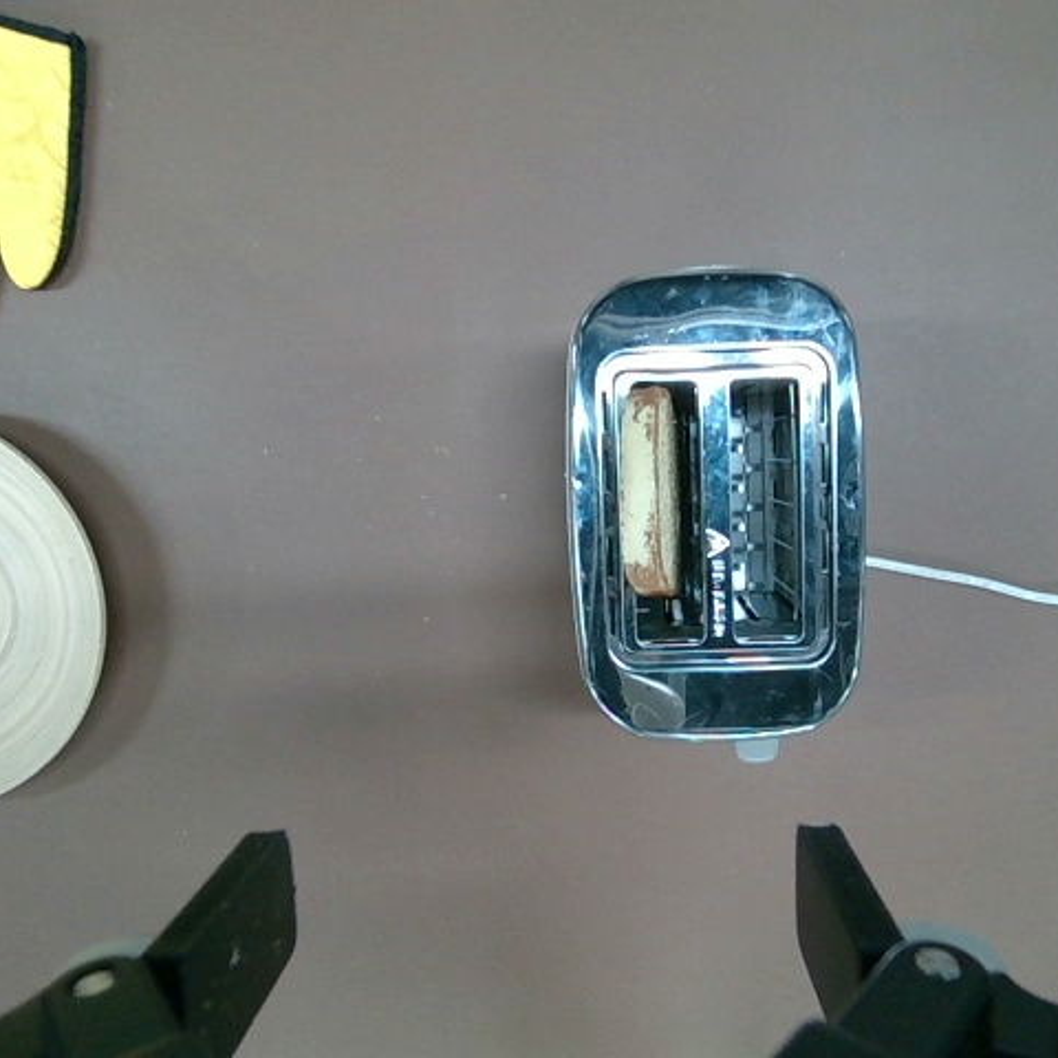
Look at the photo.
Q1. How wide does the toaster measure, in mm? Roughly is fine.
A1. Approx. 153 millimeters

Q2. What does the toaster measure lengthwise, in mm? Roughly is fine.
A2. Approx. 248 millimeters

Q3. distance camera the toaster
[mm] Roughly is fine.
A3. Approx. 447 millimeters

